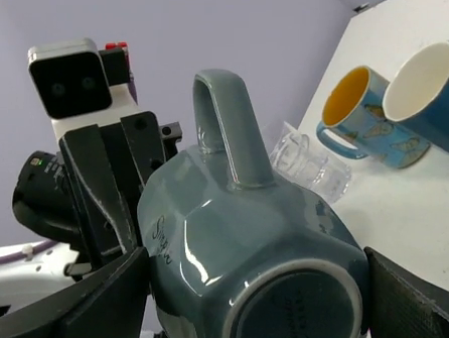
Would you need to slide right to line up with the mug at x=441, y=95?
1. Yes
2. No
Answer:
1. Yes
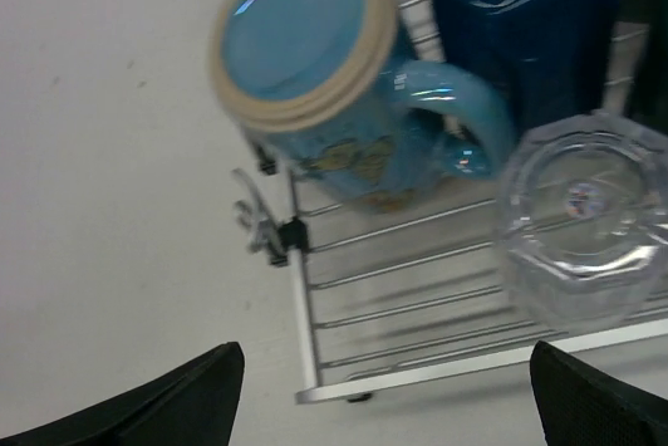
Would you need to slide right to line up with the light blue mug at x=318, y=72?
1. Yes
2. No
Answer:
2. No
